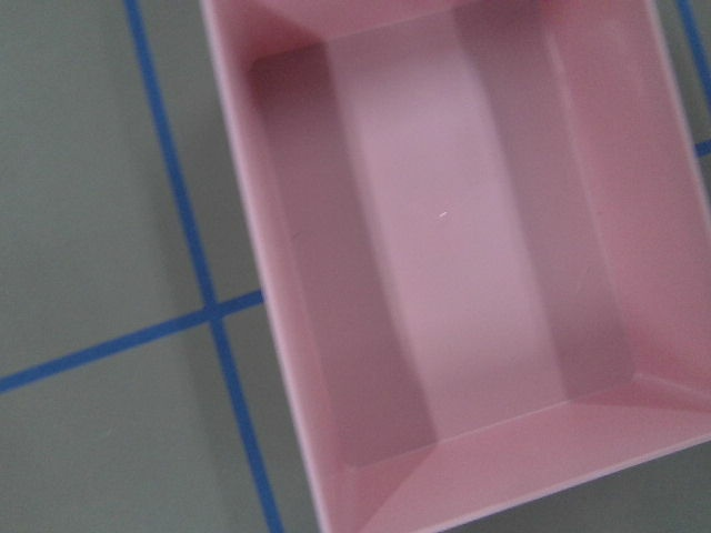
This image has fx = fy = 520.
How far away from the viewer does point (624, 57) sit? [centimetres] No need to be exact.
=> 33 centimetres from the camera.
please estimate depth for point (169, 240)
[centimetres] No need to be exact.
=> The depth is 38 centimetres.
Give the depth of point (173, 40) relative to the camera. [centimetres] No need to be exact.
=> The depth is 38 centimetres.
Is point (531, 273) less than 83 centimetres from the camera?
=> Yes.
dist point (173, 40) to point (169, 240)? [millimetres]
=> Close to 149 millimetres.
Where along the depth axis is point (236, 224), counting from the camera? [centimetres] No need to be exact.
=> Roughly 38 centimetres.
